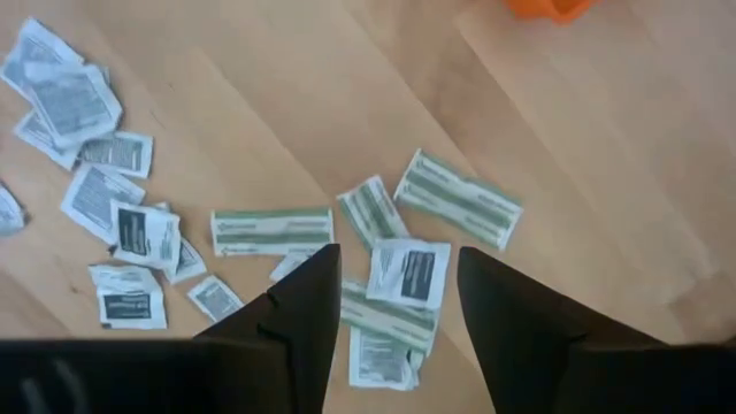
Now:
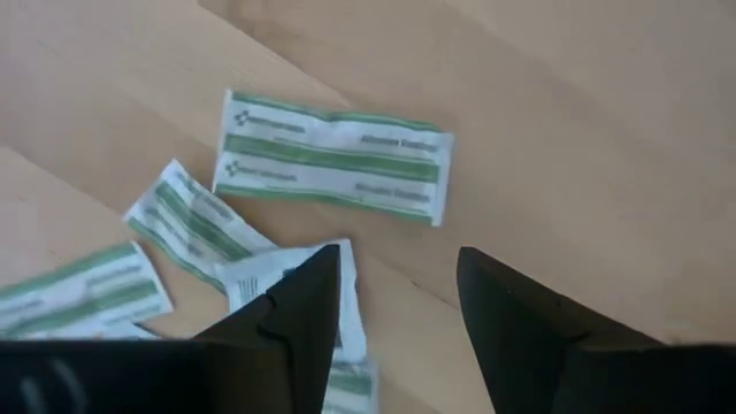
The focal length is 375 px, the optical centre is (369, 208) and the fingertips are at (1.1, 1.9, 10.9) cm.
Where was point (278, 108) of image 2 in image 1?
[441, 166]
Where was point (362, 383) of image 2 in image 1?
[429, 324]
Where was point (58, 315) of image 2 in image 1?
[264, 237]
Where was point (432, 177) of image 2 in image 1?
[506, 226]
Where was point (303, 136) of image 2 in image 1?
[448, 183]
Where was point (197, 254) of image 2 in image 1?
[367, 228]
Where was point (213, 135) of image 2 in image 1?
[402, 168]
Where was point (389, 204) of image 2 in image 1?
[479, 232]
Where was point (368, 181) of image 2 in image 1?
[472, 217]
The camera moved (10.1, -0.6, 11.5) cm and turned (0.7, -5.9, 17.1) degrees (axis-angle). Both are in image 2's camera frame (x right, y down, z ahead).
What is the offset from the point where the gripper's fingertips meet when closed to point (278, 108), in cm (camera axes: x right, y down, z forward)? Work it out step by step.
Same point in image 1: (441, 166)
Lens distortion: small
Corrected for the turn = (441, 166) rotated by (-0.7, 5.9, -17.1) degrees = (466, 144)
Shift in x = 466 - 278 = 188 px
Pixels from centre = 466 - 369 = 97 px
Depth = (focal length * move right - pixels from centre * move ahead) / shift = (375 * 10.1 - 97 * 11.5) / 188 = (3787.5 - 1115.5) / 188 = 2672 / 188 = 14.2 cm
Right of the camera = (x - centre x) * depth / focal length = (278 - 369) * 14.2 / 375 = -3.4 cm
Down from the camera = (y - centre y) * depth / focal length = (108 - 208) * 14.2 / 375 = -3.8 cm
Offset = (right, down, depth) - fingertips = (-3.4, -3.8, 14.2) - (1.1, 1.9, 10.9) = (-4.5, -5.7, 3.3) cm
Would the fingertips close on that exact spot? no
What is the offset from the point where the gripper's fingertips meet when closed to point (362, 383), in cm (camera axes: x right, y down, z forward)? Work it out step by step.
Same point in image 1: (429, 324)
Lens distortion: small
Corrected for the turn = (429, 324) rotated by (-0.7, 5.9, -17.1) degrees = (503, 303)
Shift in x = 503 - 362 = 141 px
Pixels from centre = 503 - 369 = 134 px
Depth = (focal length * move right - pixels from centre * move ahead) / shift = (375 * 10.1 - 134 * 11.5) / 141 = (3787.5 - 1541) / 141 = 2246.5 / 141 = 15.9 cm
Right of the camera = (x - centre x) * depth / focal length = (362 - 369) * 15.9 / 375 = -0.3 cm
Down from the camera = (y - centre y) * depth / focal length = (383 - 208) * 15.9 / 375 = 7.4 cm
Offset = (right, down, depth) - fingertips = (-0.3, 7.4, 15.9) - (1.1, 1.9, 10.9) = (-1.4, 5.5, 5.0) cm
Would the fingertips close on that exact spot? no
